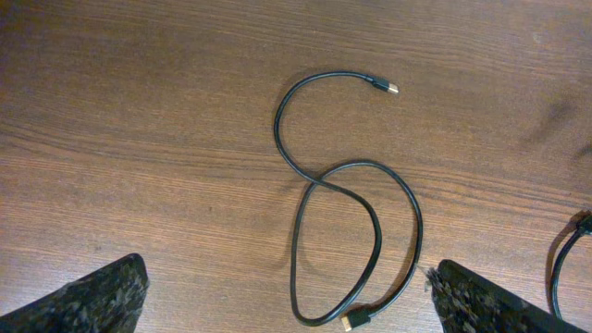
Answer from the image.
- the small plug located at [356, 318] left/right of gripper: Right.
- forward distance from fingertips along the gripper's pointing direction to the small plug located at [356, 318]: 5 inches.
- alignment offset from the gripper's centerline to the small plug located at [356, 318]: 2 inches right and 8 inches down.
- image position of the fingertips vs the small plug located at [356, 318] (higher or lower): Higher.
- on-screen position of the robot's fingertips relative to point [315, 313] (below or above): Above.
